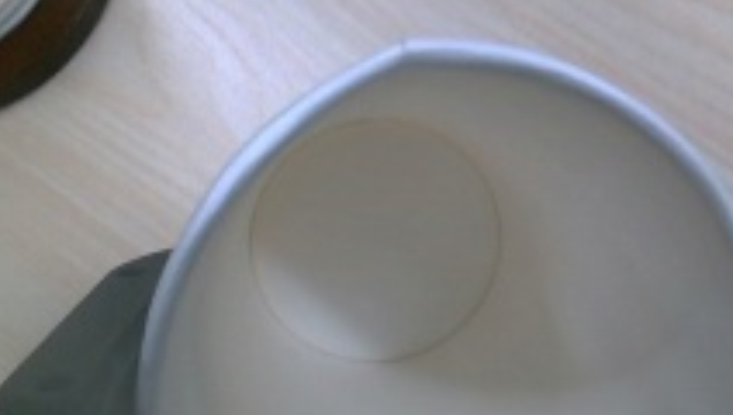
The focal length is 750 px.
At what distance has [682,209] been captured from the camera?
0.259 feet

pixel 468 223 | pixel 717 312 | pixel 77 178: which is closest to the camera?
pixel 717 312

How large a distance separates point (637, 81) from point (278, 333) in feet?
0.449

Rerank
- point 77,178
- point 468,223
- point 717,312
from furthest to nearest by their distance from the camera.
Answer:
point 77,178 > point 468,223 > point 717,312

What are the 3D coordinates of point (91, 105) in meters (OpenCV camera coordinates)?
(-0.073, -0.027, 0.204)

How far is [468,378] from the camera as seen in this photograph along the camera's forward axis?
0.122 meters

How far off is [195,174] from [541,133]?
0.435 feet

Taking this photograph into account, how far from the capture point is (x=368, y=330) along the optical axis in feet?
0.444

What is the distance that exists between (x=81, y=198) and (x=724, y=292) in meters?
0.165

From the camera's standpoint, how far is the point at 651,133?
7.3 cm

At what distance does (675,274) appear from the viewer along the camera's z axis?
0.084m

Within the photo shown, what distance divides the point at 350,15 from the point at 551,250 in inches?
4.87

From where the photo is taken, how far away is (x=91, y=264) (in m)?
0.196

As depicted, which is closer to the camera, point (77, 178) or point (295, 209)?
point (295, 209)

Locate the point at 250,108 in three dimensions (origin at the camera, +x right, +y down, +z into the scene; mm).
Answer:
(-31, -26, 205)

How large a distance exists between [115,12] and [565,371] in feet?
0.528

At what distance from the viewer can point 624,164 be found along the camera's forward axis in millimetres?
81

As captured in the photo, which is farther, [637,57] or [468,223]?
[637,57]

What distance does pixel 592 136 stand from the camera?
80 mm

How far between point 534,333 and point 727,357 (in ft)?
0.115

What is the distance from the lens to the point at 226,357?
97mm

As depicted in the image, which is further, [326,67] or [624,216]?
[326,67]

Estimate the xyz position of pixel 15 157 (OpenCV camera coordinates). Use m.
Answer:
(-0.092, -0.013, 0.200)
